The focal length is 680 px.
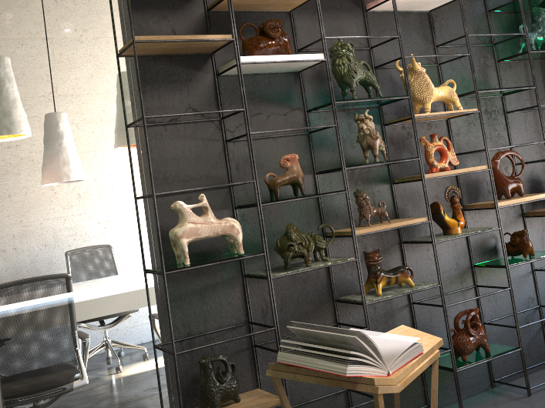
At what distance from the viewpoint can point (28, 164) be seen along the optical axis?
119 inches

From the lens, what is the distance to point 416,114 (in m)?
3.65

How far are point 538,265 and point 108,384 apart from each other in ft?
9.01

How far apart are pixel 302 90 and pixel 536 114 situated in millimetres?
1812

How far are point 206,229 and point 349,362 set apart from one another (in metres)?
0.88

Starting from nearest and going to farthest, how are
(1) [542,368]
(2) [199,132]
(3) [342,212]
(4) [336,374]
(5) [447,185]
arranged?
(4) [336,374], (2) [199,132], (3) [342,212], (5) [447,185], (1) [542,368]

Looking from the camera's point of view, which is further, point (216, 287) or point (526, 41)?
point (526, 41)

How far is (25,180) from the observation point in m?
3.00

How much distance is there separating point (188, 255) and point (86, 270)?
469mm

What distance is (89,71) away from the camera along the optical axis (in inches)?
124

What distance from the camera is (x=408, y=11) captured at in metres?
4.00

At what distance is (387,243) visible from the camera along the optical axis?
12.6 feet

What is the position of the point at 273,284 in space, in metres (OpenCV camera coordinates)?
(0.00, 0.40, 3.48)

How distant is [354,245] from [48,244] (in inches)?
56.4

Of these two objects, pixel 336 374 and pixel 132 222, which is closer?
pixel 336 374

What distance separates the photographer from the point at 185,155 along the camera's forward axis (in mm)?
3291

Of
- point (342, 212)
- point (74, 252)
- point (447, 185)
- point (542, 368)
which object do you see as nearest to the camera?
point (74, 252)

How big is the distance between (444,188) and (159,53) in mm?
1880

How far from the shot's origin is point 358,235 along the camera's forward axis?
3.41m

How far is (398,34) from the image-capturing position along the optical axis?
3.62m

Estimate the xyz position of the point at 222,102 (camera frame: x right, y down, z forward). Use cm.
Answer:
(-25, -51, 339)

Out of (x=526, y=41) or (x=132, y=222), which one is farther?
(x=526, y=41)

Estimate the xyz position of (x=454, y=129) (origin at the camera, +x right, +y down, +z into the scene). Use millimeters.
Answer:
(1109, -452, 4123)
